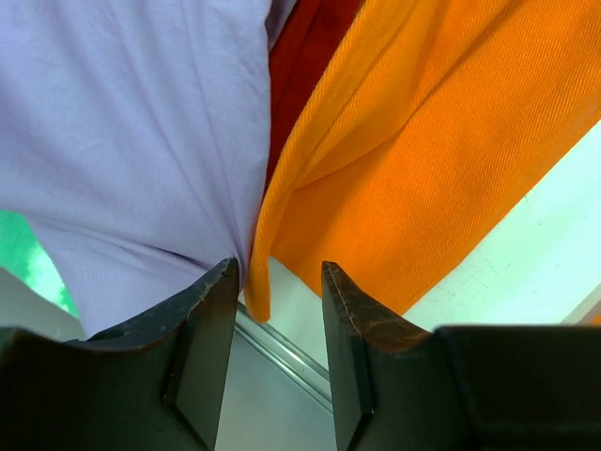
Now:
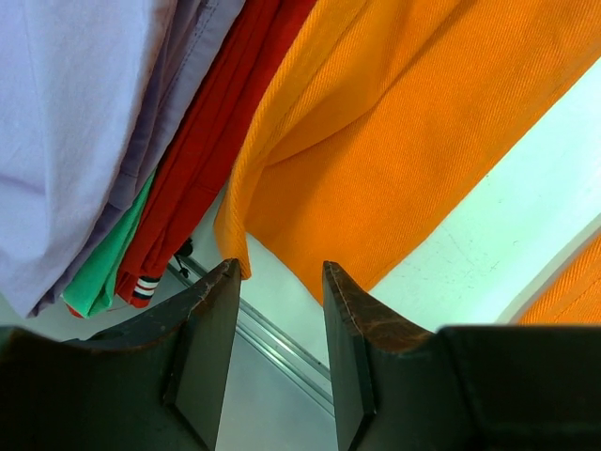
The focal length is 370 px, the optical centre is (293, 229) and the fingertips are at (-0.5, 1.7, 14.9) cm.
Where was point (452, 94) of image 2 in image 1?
[486, 112]
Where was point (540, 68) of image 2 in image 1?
[585, 84]
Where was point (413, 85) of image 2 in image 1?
[444, 104]
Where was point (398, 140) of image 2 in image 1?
[429, 161]
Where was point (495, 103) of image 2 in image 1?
[535, 122]
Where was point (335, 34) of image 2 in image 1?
[367, 62]
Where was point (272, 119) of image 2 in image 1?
[301, 154]
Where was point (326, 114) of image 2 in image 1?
[354, 140]
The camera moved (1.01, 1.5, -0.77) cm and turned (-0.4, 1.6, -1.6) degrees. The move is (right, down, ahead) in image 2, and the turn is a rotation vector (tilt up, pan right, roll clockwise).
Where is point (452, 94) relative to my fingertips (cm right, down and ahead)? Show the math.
Same point in image 1: (486, 112)
Lens distortion: small
With the camera's turn undone = (486, 112) rotated by (0.4, -1.6, 1.6) degrees = (477, 116)
Shift in x = 477 - 452 = 25 px
Pixels from centre = 477 - 293 = 184 px
Depth = (focal length * move right - pixels from centre * move ahead) / shift = (370 * 1.01 - 184 * (-0.77)) / 25 = (373.7 - (-141.68)) / 25 = 515.38 / 25 = 20.6 cm
Right of the camera = (x - centre x) * depth / focal length = (452 - 293) * 20.6 / 370 = 8.9 cm
Down from the camera = (y - centre y) * depth / focal length = (94 - 229) * 20.6 / 370 = -7.5 cm
Offset = (right, down, depth) - fingertips = (8.9, -7.5, 20.6) - (-0.5, 1.7, 14.9) = (9.4, -9.2, 5.7) cm
Between the fingers? no
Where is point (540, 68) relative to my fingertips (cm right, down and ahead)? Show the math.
Same point in image 1: (585, 84)
Lens distortion: small
With the camera's turn undone = (585, 84) rotated by (0.4, -1.6, 1.6) degrees = (573, 92)
Shift in x = 573 - 540 = 33 px
Pixels from centre = 573 - 293 = 280 px
Depth = (focal length * move right - pixels from centre * move ahead) / shift = (370 * 1.01 - 280 * (-0.77)) / 33 = (373.7 - (-215.6)) / 33 = 589.3 / 33 = 17.9 cm
Right of the camera ≈ 12.1 cm
Down from the camera ≈ -7.9 cm
Offset = (right, down, depth) - fingertips = (12.1, -7.9, 17.9) - (-0.5, 1.7, 14.9) = (12.6, -9.6, 3.0) cm
Between the fingers? no
